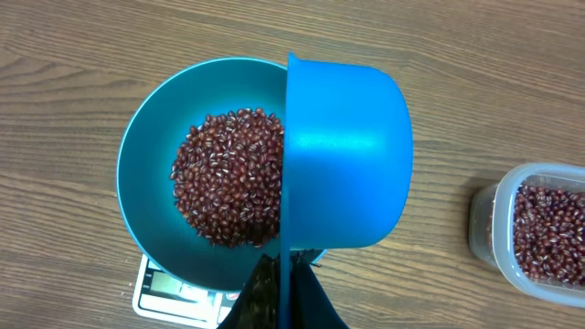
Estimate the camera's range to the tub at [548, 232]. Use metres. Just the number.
0.299
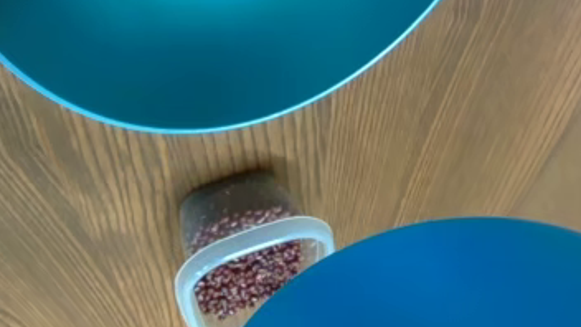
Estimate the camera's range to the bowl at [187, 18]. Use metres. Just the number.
0.219
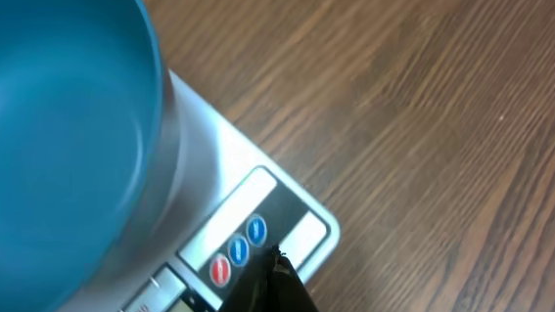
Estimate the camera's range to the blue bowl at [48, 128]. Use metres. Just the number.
0.172
